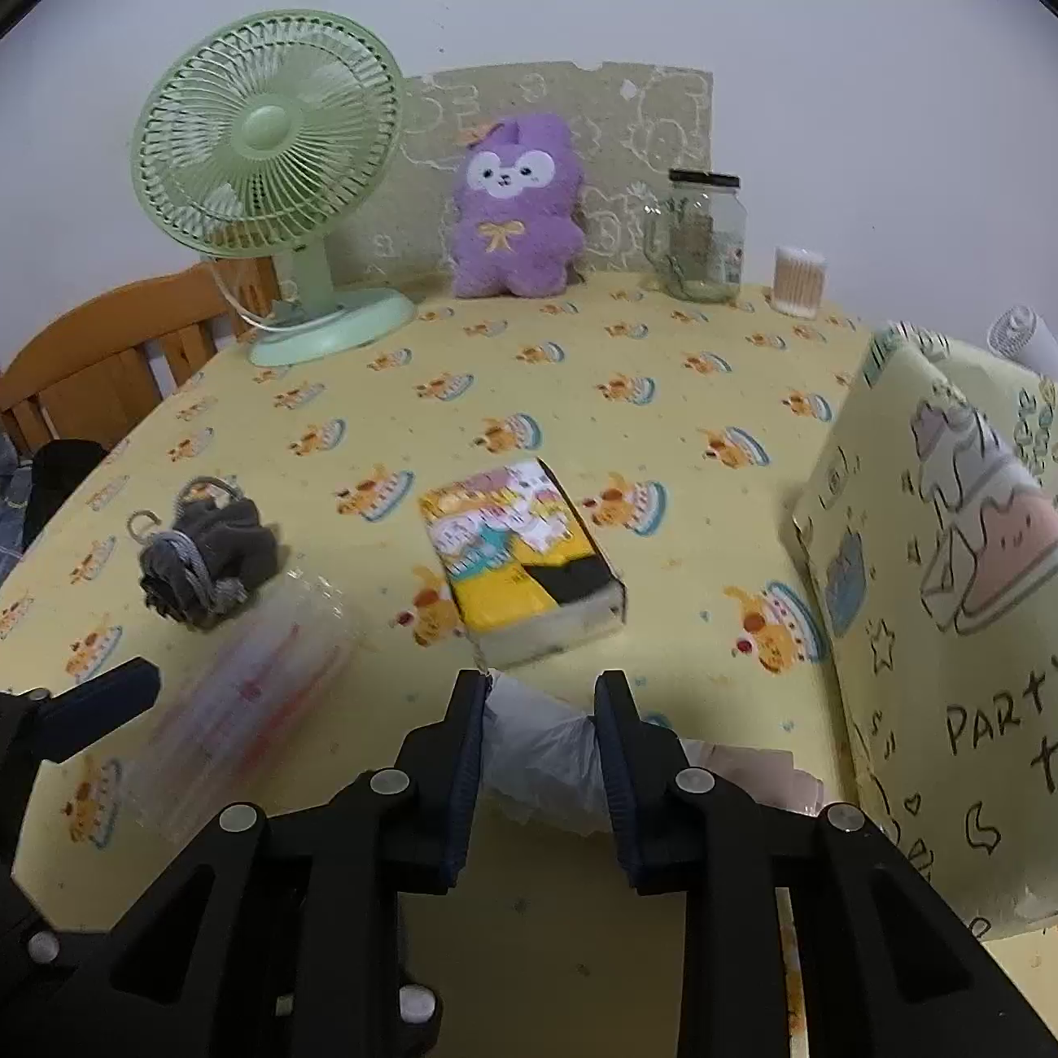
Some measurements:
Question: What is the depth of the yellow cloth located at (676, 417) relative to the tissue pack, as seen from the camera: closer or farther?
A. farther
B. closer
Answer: A

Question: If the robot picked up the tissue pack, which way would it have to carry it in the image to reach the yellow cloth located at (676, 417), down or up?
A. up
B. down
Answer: A

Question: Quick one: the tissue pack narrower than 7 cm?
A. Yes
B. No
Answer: A

